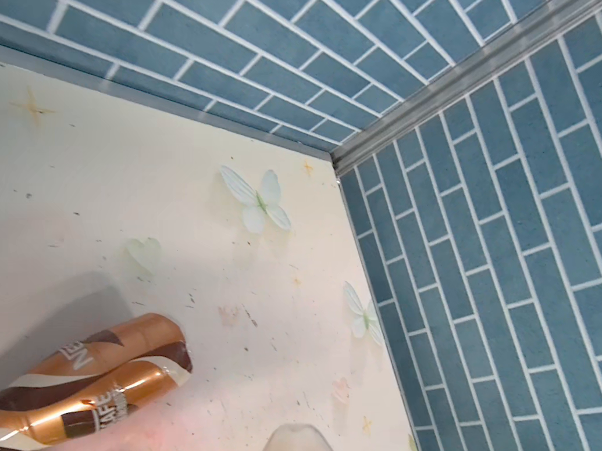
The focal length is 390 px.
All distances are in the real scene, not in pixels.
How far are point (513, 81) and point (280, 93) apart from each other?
0.337 metres

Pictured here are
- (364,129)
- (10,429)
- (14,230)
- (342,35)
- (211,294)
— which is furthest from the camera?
(364,129)

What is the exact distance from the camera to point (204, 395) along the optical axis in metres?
0.343

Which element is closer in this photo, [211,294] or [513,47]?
[211,294]

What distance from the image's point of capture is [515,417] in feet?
1.849

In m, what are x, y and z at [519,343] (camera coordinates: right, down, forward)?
(0.327, 0.168, 0.570)

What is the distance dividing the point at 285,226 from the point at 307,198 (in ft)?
0.270

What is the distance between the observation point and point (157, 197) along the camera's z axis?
1.304ft

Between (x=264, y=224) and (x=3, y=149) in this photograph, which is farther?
(x=264, y=224)

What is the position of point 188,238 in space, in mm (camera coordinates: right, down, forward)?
(-117, 16, 405)

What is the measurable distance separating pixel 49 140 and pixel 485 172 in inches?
22.24

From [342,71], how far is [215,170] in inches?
8.41

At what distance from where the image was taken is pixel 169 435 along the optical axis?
11.97 inches

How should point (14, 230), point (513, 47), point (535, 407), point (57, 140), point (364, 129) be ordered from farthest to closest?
point (364, 129)
point (513, 47)
point (535, 407)
point (57, 140)
point (14, 230)

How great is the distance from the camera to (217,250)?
42.9 cm

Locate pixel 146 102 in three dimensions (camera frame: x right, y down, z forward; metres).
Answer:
(-0.167, -0.118, 0.446)

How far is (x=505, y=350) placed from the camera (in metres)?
0.580

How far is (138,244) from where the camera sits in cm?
35.9

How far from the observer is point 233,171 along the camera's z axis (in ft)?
1.644

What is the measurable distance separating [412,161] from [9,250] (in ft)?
1.935

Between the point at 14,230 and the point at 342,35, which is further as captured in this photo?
the point at 342,35

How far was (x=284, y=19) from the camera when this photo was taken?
444 millimetres

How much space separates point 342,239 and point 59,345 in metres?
0.444
